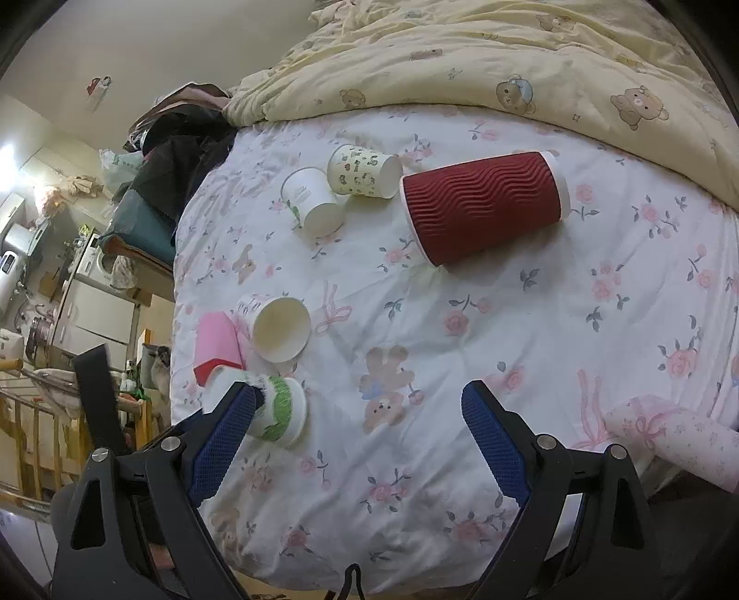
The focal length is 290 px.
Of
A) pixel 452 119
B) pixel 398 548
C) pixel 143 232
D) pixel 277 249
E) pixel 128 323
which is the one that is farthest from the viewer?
pixel 128 323

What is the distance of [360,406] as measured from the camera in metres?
0.24

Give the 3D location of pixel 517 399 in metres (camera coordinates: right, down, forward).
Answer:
(0.115, 0.066, 0.173)

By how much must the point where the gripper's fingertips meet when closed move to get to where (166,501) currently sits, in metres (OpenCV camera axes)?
(-0.049, 0.011, -0.084)

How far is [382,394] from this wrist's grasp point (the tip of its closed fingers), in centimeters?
11.6

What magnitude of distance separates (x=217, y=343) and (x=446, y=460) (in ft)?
0.94

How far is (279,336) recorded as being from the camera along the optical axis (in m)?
0.28

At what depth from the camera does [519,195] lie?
0.17 m

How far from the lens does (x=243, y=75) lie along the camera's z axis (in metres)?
1.03

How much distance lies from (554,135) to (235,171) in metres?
0.67

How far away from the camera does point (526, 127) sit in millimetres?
236

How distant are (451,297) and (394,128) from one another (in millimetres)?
275

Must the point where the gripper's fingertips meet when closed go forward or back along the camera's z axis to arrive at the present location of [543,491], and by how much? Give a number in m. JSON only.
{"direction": "back", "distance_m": 0.080}

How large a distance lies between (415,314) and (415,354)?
3.8 centimetres

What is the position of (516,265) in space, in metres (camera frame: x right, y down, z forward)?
(0.134, -0.035, 0.212)

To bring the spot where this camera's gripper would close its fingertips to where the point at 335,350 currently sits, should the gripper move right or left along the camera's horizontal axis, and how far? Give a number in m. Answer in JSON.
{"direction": "left", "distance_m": 0.024}

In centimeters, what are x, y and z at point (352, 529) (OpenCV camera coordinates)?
(-0.5, 18.9, 18.8)

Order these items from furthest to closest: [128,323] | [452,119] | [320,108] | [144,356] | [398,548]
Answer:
[128,323] > [144,356] > [320,108] > [452,119] > [398,548]

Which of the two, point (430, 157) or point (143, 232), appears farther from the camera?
point (143, 232)

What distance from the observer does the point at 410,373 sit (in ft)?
0.77

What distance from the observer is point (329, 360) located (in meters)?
0.28

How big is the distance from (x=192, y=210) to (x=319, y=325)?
0.57m

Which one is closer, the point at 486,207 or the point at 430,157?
the point at 486,207

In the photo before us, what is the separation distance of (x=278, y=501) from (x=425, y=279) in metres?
0.27

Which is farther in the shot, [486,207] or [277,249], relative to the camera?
[277,249]

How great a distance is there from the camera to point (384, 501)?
0.19m

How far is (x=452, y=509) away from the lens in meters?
0.16
